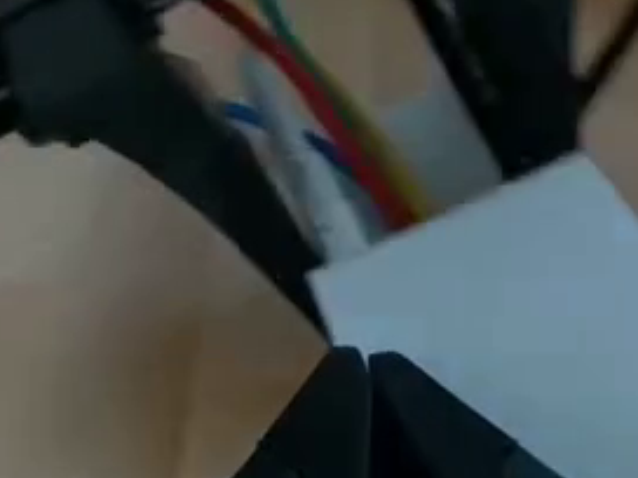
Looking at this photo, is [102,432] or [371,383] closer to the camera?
[371,383]

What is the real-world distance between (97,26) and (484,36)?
0.076 m

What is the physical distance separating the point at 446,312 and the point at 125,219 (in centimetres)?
10.6

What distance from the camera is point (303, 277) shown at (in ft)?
0.465

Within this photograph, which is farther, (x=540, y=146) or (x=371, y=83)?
(x=371, y=83)

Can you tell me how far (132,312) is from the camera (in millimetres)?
181

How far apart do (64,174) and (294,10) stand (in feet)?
0.283

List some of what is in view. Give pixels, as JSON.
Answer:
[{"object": "cables", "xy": [320, 108]}]

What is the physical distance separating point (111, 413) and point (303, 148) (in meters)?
0.073

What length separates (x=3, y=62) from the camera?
13.0 centimetres

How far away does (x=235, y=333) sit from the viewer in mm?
174

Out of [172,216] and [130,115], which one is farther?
[172,216]

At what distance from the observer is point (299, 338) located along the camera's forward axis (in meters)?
0.171

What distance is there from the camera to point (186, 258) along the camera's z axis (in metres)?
0.188

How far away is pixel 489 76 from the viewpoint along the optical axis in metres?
0.160

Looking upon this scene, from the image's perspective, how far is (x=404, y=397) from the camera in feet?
0.285

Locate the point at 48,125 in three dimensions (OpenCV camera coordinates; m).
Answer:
(-0.046, -0.019, 0.128)

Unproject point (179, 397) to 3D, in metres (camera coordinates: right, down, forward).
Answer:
(-0.031, 0.035, 0.167)
